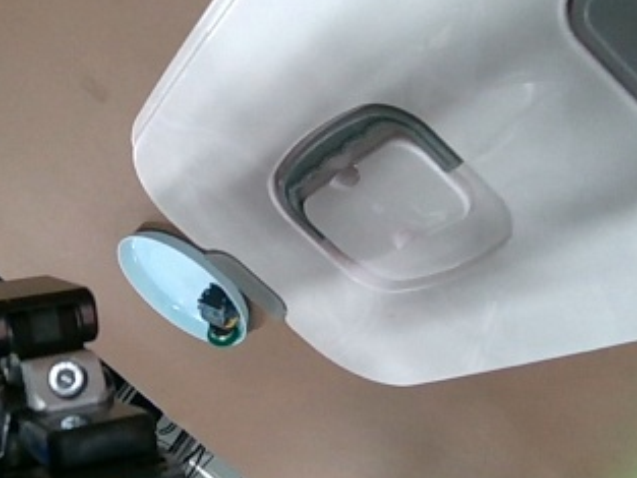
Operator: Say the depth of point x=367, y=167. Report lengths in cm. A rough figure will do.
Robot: Approximately 36 cm
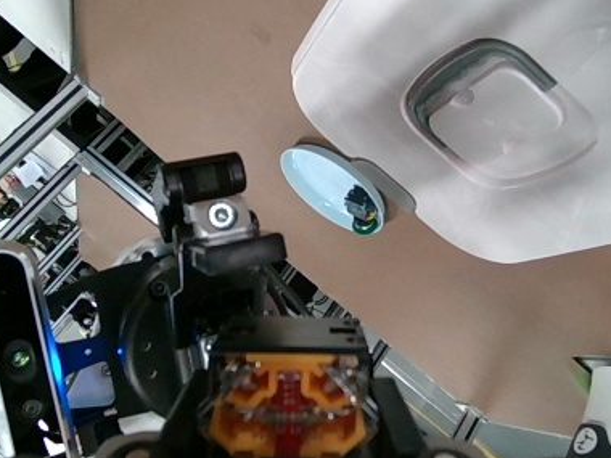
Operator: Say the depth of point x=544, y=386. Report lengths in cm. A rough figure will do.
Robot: Approximately 109 cm
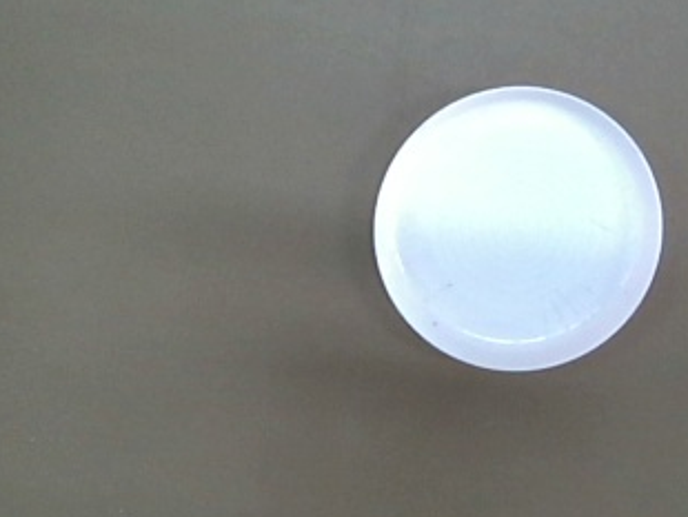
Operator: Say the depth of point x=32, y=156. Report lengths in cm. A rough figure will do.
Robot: Approximately 58 cm
